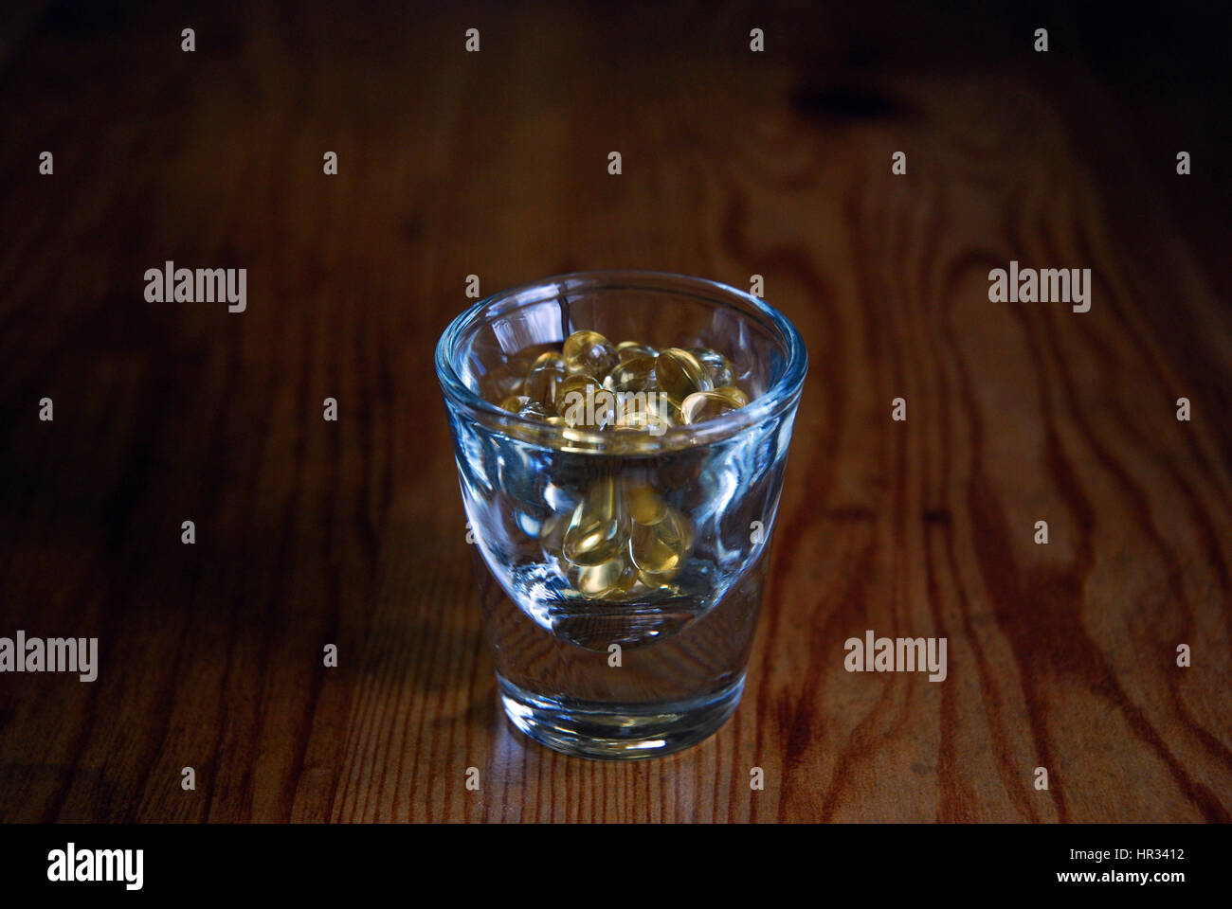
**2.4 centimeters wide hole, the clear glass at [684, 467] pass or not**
Nope

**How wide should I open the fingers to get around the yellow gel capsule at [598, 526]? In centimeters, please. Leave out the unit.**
0.8

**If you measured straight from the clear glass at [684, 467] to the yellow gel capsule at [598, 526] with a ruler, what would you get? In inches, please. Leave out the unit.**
0.6

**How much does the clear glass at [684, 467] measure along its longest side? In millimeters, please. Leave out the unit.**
67

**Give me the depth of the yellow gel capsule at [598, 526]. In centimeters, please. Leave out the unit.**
26.2

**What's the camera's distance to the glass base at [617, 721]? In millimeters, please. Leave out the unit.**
279

